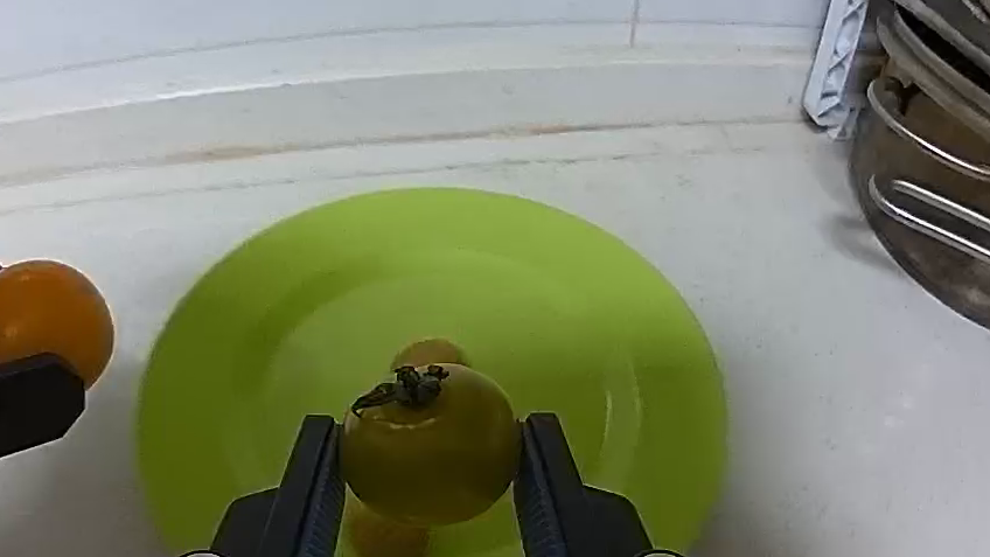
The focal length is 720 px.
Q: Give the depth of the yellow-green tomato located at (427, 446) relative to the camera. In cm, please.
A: 10.6 cm
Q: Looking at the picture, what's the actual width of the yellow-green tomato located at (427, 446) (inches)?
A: 1.1 in
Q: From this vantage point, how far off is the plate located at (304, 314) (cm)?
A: 30.6 cm
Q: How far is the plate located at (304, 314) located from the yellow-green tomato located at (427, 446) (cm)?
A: 20.7 cm
